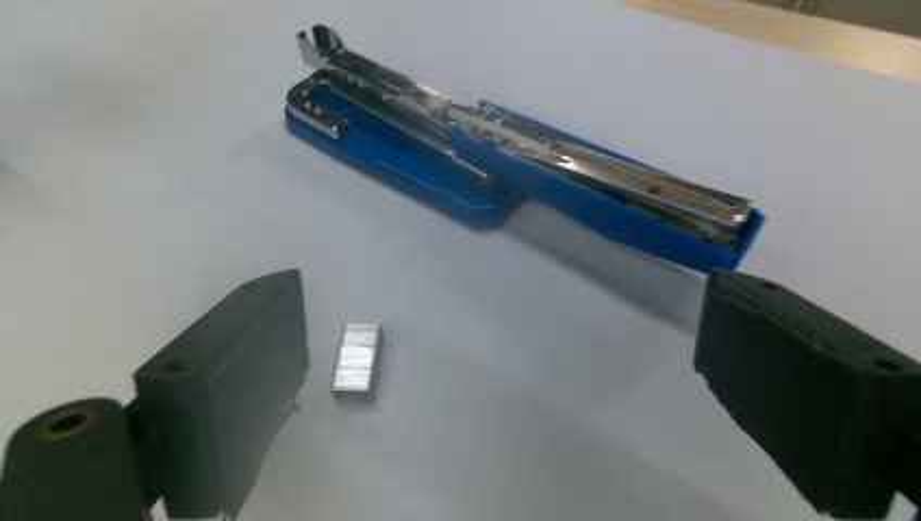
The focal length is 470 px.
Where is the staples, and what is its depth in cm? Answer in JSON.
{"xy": [359, 359], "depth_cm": 15.4}
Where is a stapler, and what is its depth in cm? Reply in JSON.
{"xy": [511, 163], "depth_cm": 17.4}
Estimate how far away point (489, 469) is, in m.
0.137
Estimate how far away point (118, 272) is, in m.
0.189
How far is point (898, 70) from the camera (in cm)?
28.5
